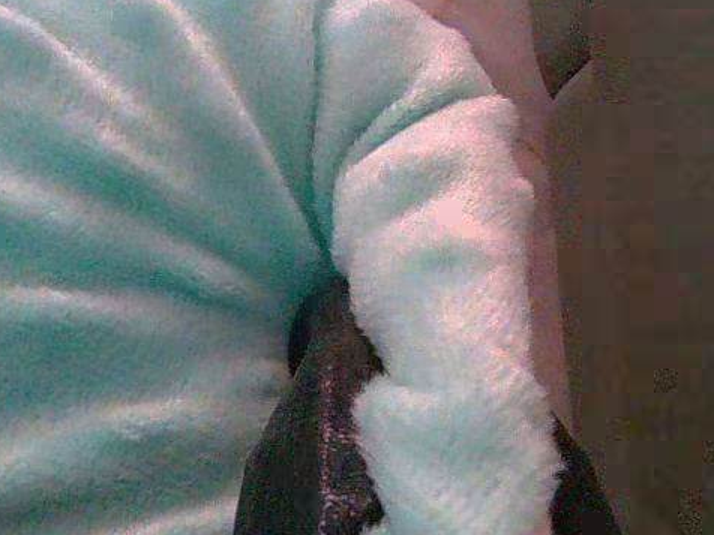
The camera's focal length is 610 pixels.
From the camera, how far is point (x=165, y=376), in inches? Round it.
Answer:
Maybe 3 in.
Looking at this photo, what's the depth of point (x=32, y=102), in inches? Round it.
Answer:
Maybe 3 in.
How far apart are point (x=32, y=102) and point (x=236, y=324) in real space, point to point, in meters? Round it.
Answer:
0.04 m
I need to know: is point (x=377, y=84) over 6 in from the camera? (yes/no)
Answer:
no
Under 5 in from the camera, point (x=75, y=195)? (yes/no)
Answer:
yes
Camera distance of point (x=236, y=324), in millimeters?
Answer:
Close to 94 mm.
